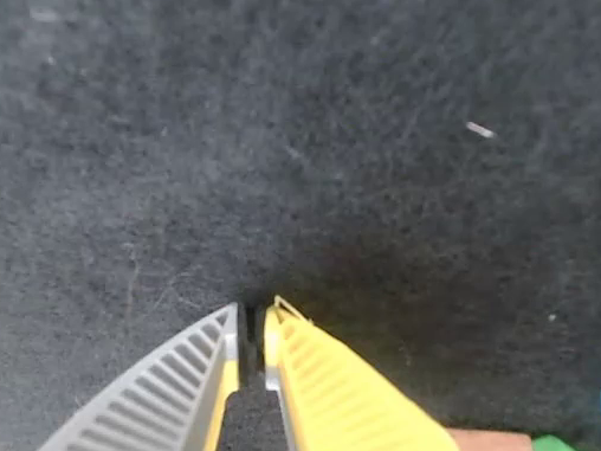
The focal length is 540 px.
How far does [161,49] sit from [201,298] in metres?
0.051

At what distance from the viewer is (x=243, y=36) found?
7.0 centimetres

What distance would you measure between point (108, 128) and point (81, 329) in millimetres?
58

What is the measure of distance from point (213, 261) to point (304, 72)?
0.041m

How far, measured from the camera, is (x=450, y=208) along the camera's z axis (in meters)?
0.082

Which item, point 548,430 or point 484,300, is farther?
point 548,430

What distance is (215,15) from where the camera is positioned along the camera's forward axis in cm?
6.8

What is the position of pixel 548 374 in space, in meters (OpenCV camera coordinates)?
(0.047, 0.028, 0.104)

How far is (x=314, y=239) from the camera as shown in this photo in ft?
0.298

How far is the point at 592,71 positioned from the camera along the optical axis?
0.218ft

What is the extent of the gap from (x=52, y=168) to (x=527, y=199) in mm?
75

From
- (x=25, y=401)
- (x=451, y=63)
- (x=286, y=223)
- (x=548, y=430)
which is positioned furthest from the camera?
(x=25, y=401)

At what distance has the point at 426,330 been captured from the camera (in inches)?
4.00

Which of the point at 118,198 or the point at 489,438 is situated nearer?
the point at 118,198

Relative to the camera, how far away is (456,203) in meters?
0.082

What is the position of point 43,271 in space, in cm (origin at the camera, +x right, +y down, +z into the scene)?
(-5.3, 0.9, 10.8)

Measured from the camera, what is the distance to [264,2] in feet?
0.218

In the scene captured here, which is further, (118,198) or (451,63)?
(118,198)

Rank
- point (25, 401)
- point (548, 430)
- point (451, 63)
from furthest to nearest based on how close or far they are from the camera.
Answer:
point (25, 401), point (548, 430), point (451, 63)

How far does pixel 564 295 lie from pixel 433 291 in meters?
0.020

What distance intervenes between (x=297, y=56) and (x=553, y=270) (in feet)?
0.172

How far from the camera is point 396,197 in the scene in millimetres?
83

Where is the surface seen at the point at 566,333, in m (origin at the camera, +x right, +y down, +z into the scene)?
(0.046, 0.019, 0.096)
